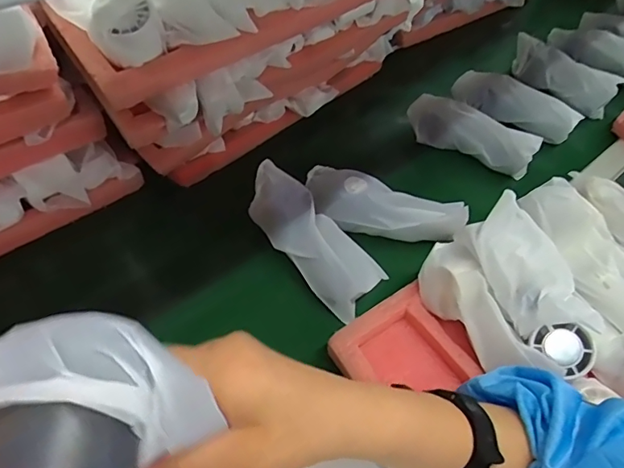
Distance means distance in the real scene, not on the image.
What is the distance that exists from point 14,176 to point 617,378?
634mm

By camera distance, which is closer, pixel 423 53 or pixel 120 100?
pixel 120 100

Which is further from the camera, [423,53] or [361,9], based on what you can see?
[423,53]

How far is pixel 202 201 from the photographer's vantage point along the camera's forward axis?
0.766m

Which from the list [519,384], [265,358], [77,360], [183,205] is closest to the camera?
[77,360]

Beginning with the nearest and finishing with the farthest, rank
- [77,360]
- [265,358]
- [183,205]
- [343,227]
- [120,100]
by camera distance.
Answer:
[77,360], [265,358], [120,100], [343,227], [183,205]

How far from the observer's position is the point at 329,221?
561 millimetres

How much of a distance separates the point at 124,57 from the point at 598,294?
50.6 cm

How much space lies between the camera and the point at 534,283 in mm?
431

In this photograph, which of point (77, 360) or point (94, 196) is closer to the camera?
point (77, 360)

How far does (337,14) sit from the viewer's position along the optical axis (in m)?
0.595

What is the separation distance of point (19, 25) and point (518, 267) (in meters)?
0.481

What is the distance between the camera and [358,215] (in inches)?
22.06

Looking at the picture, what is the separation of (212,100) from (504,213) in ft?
1.086

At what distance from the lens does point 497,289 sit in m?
0.451

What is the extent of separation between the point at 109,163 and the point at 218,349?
1.324 ft

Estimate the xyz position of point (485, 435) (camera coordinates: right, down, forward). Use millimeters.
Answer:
(115, 133, 313)

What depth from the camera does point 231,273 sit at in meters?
0.804

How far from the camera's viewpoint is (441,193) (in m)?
0.748

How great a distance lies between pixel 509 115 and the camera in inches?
29.16

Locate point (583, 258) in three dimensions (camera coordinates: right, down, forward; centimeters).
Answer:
(27.3, 2.4, 46.7)

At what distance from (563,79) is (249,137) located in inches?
20.66

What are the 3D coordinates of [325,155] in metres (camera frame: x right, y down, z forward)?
(0.026, -0.139, 0.856)
